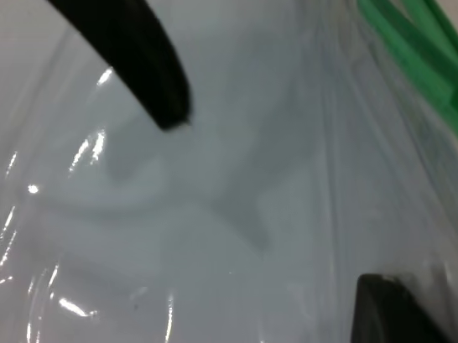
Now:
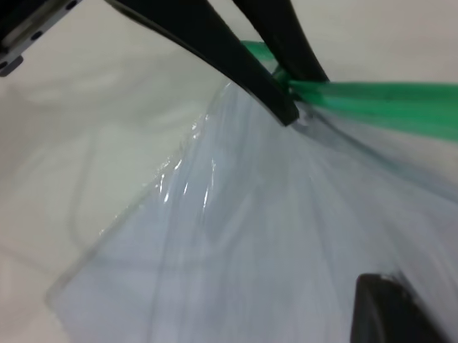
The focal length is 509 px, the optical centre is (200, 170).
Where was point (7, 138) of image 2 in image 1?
out of view
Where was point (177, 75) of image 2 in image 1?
out of view
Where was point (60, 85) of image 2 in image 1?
out of view
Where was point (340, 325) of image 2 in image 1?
[323, 278]
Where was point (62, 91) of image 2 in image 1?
out of view
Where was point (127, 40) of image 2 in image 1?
out of view
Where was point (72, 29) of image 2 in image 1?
out of view
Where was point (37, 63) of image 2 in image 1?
out of view
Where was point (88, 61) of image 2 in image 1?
out of view
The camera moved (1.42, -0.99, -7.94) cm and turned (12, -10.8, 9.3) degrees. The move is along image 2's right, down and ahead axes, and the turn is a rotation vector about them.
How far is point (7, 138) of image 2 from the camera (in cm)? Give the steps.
Same point in image 1: out of view, so can't triangulate
Depth: about 45.3 cm
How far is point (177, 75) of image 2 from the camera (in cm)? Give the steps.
Same point in image 1: out of view, so can't triangulate
Depth: about 40.1 cm
